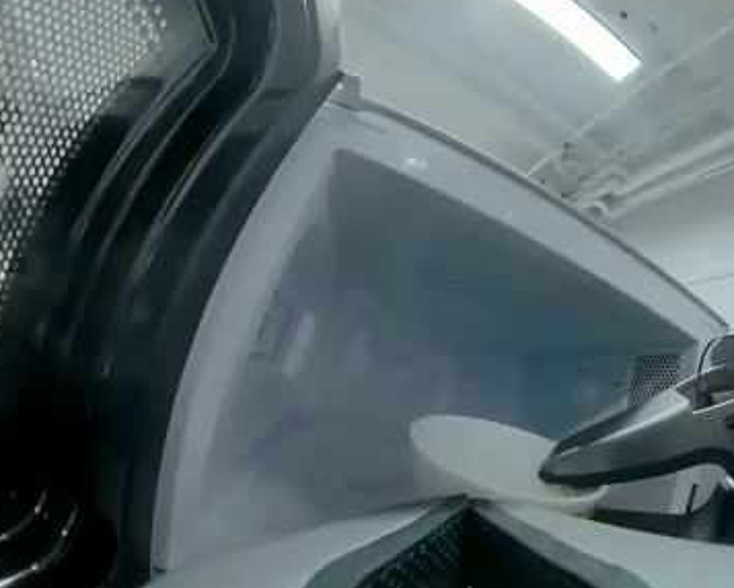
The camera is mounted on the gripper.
> The spot at (679, 336) nearer to the lens than the spot at (656, 188)? (Y/N)
Y.
> Give me the depth of the spot at (648, 510). Answer in cm.
About 12.7 centimeters from the camera.
> What's the distance to the spot at (389, 369) from the camera position? Answer in cm.
Depth: 39.6 centimeters.
